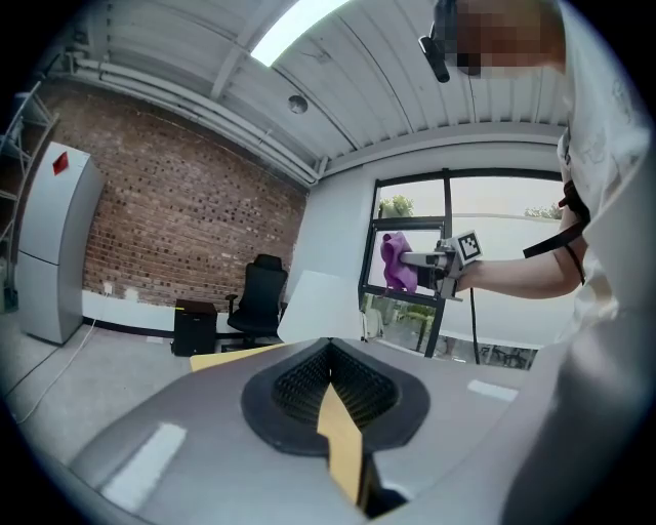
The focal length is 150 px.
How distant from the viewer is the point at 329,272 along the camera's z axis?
1907 mm

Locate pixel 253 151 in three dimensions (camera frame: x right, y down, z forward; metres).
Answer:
(-0.993, -1.512, 1.729)

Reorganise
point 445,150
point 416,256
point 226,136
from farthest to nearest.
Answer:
point 226,136 → point 445,150 → point 416,256

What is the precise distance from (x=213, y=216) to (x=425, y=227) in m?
2.405

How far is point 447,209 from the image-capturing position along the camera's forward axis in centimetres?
133.7

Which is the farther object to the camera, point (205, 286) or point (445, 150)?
point (205, 286)

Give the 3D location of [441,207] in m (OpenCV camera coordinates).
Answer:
(1.275, -0.608, 1.444)

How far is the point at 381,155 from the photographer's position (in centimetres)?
165.6

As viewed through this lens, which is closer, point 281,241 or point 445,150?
point 445,150

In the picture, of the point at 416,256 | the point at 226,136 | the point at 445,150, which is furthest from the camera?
the point at 226,136

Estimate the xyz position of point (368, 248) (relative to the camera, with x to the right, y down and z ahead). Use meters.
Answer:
(0.520, -0.168, 1.888)

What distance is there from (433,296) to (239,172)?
2.656m

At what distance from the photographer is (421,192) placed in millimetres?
1626

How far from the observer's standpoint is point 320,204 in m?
2.323

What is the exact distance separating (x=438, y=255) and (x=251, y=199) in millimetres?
2169

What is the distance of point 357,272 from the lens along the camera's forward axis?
181.5cm

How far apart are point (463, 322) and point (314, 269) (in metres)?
1.800

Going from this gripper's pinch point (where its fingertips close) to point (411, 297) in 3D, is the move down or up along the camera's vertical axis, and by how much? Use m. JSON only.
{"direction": "down", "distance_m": 0.315}

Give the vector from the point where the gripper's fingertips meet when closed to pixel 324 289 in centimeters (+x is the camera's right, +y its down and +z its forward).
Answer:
(-1.3, 0.8, 23.2)

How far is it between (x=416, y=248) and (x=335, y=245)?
954mm

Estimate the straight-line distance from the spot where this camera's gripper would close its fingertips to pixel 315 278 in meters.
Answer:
0.248

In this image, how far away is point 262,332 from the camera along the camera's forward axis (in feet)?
4.405

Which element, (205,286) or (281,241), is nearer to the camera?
(205,286)

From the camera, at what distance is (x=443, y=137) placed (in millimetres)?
1108

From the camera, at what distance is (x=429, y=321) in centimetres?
134.7

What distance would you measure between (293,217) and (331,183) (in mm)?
817

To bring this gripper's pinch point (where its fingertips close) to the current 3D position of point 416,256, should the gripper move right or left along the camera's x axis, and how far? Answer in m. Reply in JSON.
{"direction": "right", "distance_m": 0.189}
